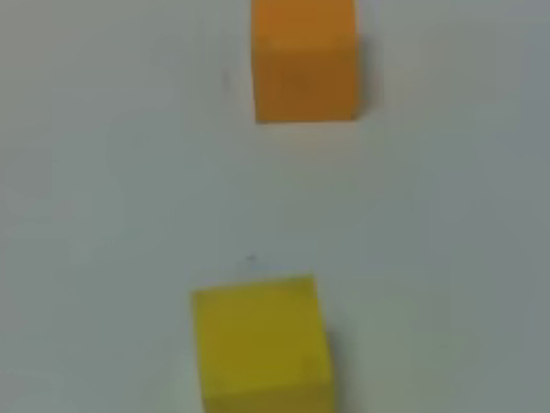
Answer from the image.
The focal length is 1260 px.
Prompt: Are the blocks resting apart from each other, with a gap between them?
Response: Yes, there is a clear gap between the two blocks.

Prompt: Depth estimate for the orange cube at [301, 48], please. Answer in a sentence.
Response: The depth is 47.5 cm.

Prompt: What's the z-distance of the yellow cube at [266, 364] from the camera? Answer in a sentence.
Response: I'd say 38.0 cm.

Prompt: depth from camera for point [387, 274]
Tell me briefly.
Response: Around 45.5 cm.

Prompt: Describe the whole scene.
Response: Two blocks rest on a plain, light grey surface, with an orange one at the top of the view and a yellow one at the bottom. Both are partly cut off by the edge of the picture, and each casts a soft shadow to its right. The image is slightly blurry, and there is a small dark mark on the surface between the blocks.

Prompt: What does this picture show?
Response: An orange block and a yellow block sit on a plain, pale grey surface.

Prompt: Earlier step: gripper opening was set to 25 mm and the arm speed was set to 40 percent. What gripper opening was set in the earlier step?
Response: The gripper opening was set to 25 mm.

